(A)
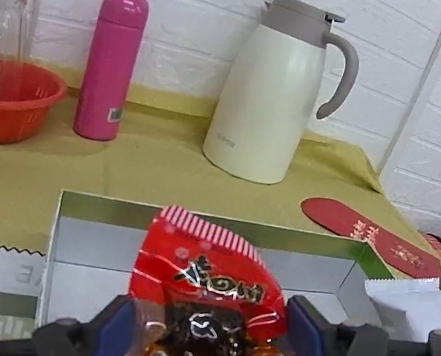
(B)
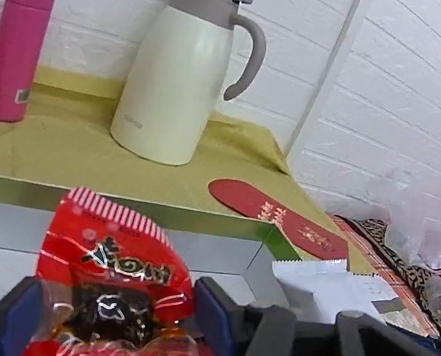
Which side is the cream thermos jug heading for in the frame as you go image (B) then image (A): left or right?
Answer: right
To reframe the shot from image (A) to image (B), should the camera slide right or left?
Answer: right
